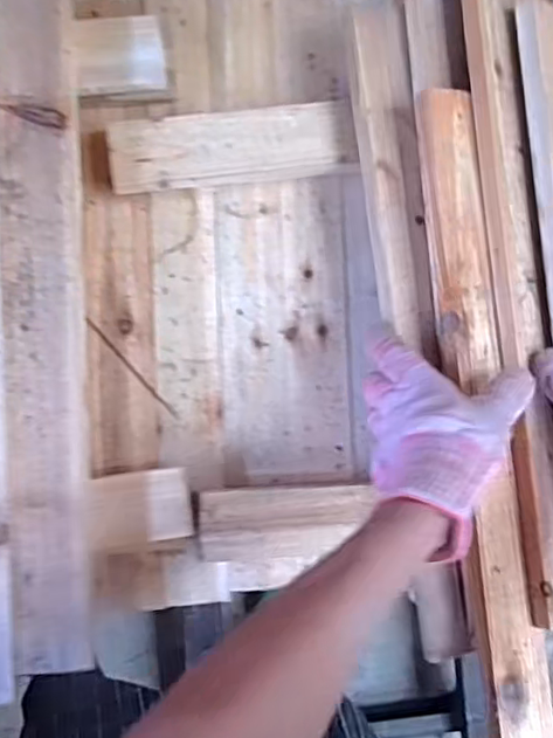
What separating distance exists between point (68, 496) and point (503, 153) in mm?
400

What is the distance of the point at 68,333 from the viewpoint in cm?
49.9

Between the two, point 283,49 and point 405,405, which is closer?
point 405,405

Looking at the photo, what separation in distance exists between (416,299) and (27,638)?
0.369 meters

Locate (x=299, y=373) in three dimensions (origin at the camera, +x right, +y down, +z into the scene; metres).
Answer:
(0.019, 0.004, 0.578)

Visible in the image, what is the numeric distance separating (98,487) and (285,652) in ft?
0.647

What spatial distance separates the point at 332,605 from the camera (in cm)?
39.7

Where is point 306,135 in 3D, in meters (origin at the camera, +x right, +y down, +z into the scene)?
(0.024, -0.182, 0.549)

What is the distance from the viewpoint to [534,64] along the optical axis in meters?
0.525

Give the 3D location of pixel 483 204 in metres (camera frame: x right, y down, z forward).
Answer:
(0.153, -0.122, 0.525)

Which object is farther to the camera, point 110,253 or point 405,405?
point 110,253

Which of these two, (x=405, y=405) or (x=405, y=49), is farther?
(x=405, y=49)

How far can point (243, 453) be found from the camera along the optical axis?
1.871ft

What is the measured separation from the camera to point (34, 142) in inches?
19.36

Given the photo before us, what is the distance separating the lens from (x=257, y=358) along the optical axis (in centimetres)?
57.5

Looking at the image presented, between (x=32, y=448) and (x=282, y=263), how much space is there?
0.242m

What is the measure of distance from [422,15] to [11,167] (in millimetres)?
327

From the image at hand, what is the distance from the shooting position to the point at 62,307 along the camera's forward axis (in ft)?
1.633

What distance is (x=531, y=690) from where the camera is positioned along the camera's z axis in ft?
1.707

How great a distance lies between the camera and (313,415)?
22.78 inches

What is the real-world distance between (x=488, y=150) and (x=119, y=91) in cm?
28.1
